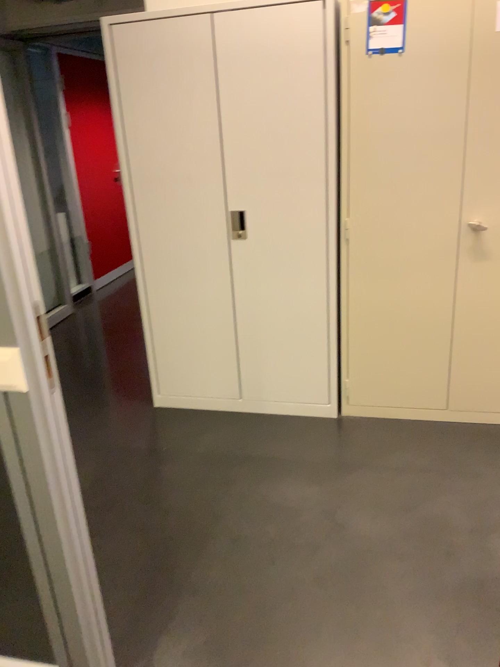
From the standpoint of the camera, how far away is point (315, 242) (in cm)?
255

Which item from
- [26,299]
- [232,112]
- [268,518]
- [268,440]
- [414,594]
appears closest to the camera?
[26,299]

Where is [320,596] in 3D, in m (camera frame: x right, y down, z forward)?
(0.23, 0.86, 1.76)

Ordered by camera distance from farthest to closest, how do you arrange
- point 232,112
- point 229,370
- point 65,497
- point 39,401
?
point 229,370 → point 232,112 → point 65,497 → point 39,401

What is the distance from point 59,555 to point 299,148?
186 centimetres

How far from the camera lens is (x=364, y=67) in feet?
7.50

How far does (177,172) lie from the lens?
2.56 meters

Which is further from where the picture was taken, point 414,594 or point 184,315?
point 184,315

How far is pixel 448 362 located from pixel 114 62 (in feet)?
6.72

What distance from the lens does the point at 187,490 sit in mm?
2322

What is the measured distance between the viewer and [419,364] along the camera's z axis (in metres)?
2.66

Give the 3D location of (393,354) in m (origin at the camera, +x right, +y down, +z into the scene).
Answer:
(0.69, 0.14, 2.67)

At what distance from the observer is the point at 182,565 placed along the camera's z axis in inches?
75.6

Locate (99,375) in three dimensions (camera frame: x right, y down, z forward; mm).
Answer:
(-933, 305, 3461)

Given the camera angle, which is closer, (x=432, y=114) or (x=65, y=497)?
(x=65, y=497)

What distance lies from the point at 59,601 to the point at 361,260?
5.94ft

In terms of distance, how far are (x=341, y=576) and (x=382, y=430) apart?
0.96 meters

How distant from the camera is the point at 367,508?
2.15 m

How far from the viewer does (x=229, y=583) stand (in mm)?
1832

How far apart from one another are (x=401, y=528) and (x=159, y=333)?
1481 mm

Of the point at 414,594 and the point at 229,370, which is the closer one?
the point at 414,594

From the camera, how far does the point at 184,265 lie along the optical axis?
273cm

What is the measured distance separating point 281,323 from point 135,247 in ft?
2.61
